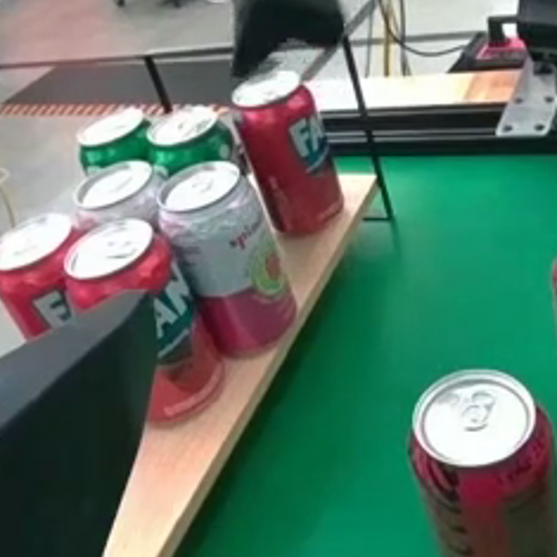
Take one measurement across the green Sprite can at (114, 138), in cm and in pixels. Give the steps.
Actual size ≈ 5.3 cm
Edges: (79, 147), (146, 131)
Apparent size = √((146 - 79)² + (147 - 131)²) = 69 px
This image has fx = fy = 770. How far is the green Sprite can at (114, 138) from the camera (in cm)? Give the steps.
Depth = focal length · actual size / apparent size = 770 · 5.3 / 69 = 59.1 cm
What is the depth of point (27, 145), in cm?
320.2
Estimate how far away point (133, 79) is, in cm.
351.0
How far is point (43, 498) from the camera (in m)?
0.073
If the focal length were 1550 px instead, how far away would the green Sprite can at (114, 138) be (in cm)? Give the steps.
Depth = focal length · actual size / apparent size = 1550 · 5.3 / 69 = 119.1 cm
